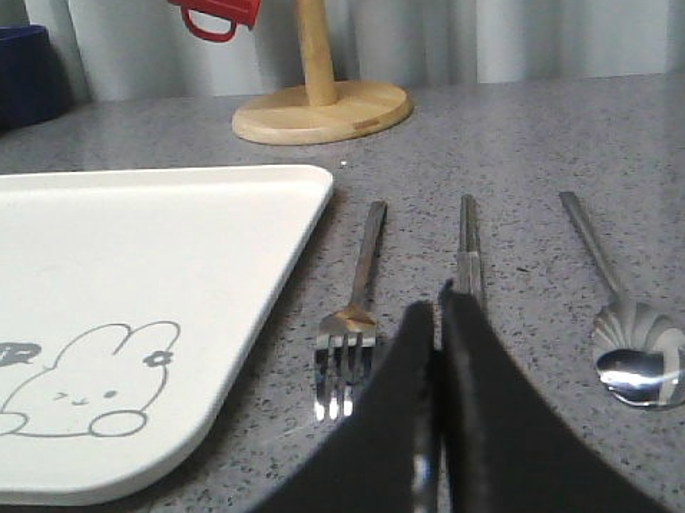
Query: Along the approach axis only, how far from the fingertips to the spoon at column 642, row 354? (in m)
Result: The spoon at column 642, row 354 is 0.12 meters ahead.
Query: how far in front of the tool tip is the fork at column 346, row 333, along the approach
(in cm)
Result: 14 centimeters more.
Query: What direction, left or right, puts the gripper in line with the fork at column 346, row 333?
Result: For the fork at column 346, row 333, it's left.
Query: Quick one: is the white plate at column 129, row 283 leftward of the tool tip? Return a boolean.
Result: true
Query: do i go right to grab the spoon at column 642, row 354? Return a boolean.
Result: true
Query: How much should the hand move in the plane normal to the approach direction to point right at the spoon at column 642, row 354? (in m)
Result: It's 0.07 meters right and 0.09 meters down in the gripper's frame.
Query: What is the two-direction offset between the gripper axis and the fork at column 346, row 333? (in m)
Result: Aligning the claw with the fork at column 346, row 333 in the gripper's own frame takes 0.04 meters left and 0.09 meters down.
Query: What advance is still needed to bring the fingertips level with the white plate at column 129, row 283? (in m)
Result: It's 0.21 meters.
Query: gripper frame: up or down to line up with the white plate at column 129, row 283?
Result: Move the gripper down.
